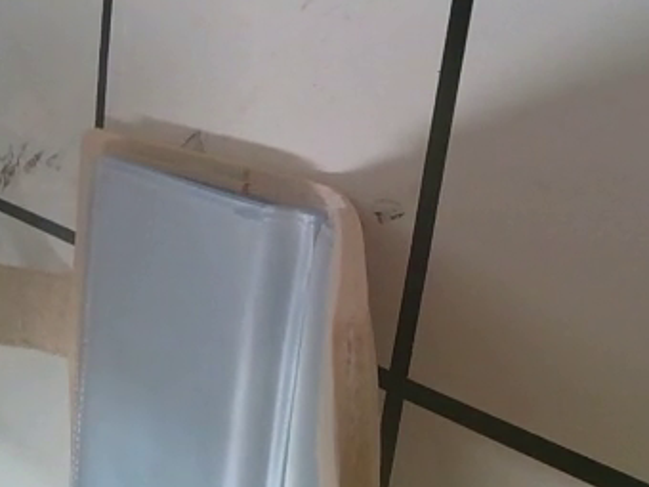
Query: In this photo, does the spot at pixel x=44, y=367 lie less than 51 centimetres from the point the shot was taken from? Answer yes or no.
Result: yes
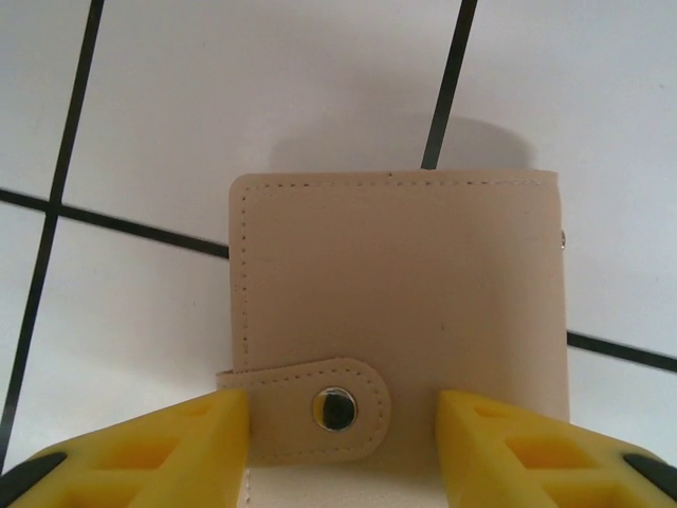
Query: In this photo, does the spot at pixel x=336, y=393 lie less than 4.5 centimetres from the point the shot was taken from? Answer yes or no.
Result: no
